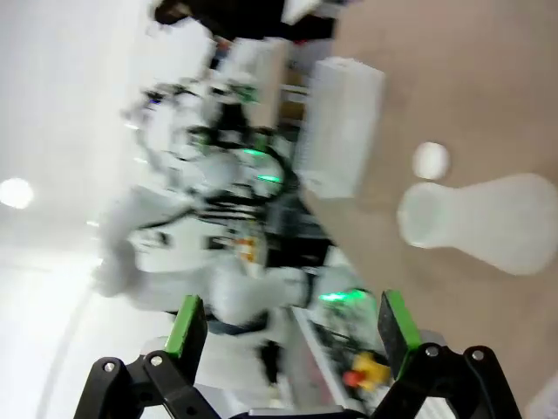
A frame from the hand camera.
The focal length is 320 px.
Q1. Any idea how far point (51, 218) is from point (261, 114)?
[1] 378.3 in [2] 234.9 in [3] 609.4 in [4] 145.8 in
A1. [4]

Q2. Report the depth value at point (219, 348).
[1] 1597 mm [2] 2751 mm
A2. [2]

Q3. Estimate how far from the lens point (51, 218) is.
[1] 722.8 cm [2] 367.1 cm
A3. [2]

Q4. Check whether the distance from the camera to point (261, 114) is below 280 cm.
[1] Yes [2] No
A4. [1]

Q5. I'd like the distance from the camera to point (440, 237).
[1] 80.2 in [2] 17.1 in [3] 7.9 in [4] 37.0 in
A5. [3]

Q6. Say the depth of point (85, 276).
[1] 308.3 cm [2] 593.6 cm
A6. [1]

